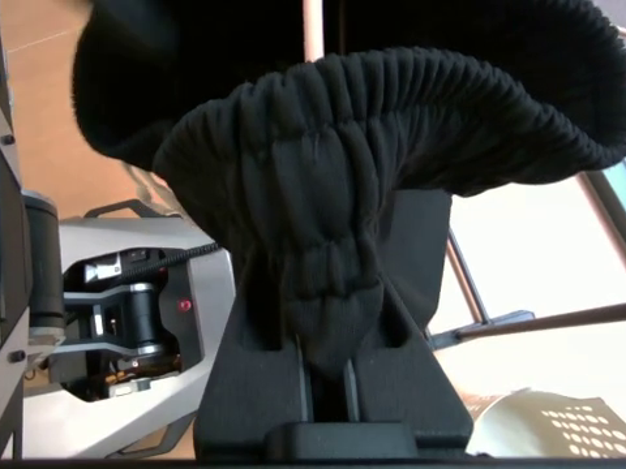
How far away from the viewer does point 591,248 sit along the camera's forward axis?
1.208m

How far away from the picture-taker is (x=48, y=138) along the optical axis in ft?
4.347

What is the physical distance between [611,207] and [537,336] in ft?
1.358

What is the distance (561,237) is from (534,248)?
3.22 inches

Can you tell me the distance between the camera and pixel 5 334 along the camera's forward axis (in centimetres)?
35.0

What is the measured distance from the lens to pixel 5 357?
0.342 m

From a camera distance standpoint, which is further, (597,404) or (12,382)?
(597,404)

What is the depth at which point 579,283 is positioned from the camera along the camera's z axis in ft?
3.880

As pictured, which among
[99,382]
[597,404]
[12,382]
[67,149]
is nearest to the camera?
[12,382]

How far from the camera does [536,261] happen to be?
1200 millimetres

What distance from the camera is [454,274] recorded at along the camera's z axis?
119.5cm

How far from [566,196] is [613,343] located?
0.408 meters

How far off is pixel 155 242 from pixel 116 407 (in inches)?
14.90

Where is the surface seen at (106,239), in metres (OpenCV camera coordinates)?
(-0.503, 0.010, 0.981)

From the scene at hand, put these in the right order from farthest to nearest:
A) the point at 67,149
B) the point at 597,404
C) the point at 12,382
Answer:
the point at 67,149
the point at 597,404
the point at 12,382

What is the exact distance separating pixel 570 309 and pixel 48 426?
1.312m

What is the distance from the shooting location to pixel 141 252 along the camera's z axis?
98.6cm

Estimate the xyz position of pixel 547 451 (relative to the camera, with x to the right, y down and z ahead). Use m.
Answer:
(0.557, 0.519, 1.046)

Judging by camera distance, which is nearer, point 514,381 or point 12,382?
point 12,382

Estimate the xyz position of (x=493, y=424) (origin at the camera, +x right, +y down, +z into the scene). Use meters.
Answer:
(0.447, 0.471, 1.079)

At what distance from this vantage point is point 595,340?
45.09 inches

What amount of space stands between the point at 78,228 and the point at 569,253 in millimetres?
1293

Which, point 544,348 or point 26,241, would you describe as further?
point 544,348
